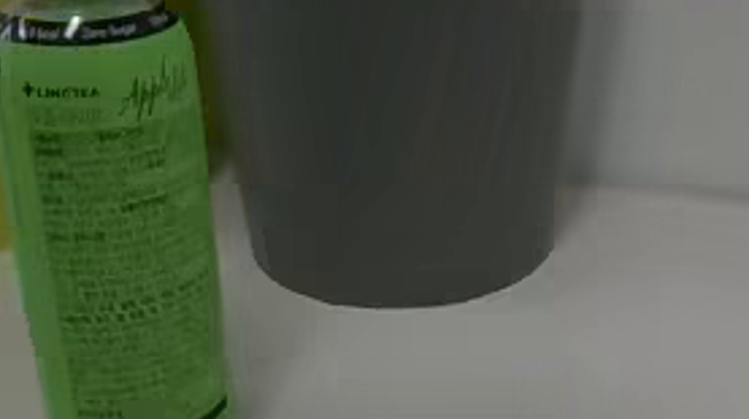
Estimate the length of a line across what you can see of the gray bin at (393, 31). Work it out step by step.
Actual span ≈ 16.0 cm
Edges: (213, 45), (573, 42)
Span in pixels = √((573 - 213)² + (45 - 42)²) = 360 px
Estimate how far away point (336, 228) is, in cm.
47.5
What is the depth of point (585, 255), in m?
0.541
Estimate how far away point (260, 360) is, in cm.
45.1
